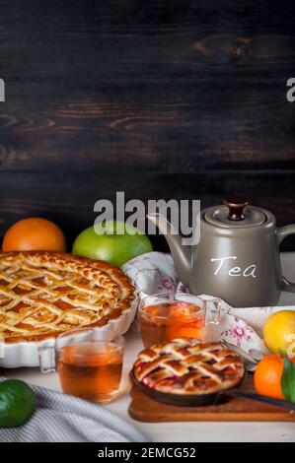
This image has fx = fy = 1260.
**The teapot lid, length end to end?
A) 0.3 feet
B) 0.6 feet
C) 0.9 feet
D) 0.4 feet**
A) 0.3 feet

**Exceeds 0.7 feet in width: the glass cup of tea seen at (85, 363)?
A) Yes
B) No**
B) No

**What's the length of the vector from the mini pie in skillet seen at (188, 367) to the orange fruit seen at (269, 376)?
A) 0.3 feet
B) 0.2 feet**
A) 0.3 feet

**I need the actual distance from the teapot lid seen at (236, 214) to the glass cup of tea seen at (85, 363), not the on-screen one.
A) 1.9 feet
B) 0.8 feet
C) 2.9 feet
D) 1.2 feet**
D) 1.2 feet

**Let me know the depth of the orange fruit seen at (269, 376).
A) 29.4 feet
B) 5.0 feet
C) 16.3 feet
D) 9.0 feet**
B) 5.0 feet

